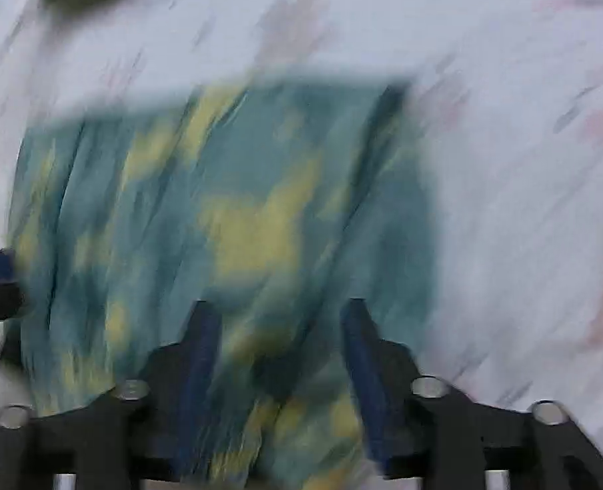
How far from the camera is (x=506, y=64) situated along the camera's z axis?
6.98 inches

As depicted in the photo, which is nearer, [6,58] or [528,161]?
[528,161]

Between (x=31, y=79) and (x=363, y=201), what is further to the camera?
(x=31, y=79)

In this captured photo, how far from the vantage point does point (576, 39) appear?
0.534ft

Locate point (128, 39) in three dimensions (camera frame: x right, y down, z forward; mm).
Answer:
(-150, -176, 300)

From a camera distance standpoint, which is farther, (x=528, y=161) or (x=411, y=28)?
(x=411, y=28)

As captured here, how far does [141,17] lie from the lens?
0.999 feet

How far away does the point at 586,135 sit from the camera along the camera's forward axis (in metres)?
0.153

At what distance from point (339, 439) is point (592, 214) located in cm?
14.1

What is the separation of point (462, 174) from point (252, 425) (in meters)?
0.139

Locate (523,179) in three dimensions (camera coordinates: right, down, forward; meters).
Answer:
(0.099, -0.027, 0.162)

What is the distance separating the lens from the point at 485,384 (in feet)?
0.489

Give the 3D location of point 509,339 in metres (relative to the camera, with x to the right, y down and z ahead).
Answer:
(0.085, 0.040, 0.150)

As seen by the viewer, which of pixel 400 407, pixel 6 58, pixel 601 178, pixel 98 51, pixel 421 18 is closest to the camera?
pixel 400 407

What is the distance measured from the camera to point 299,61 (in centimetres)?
23.1

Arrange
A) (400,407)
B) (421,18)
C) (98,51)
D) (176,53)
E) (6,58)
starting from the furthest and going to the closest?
1. (6,58)
2. (98,51)
3. (176,53)
4. (421,18)
5. (400,407)

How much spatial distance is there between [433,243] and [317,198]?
2.13 inches

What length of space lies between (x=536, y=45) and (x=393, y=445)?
0.206 m

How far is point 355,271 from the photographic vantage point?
164 mm

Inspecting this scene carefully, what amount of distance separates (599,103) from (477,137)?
0.070m

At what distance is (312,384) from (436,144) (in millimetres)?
122

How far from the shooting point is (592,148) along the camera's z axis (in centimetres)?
15.0

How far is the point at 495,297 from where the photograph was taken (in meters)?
0.157
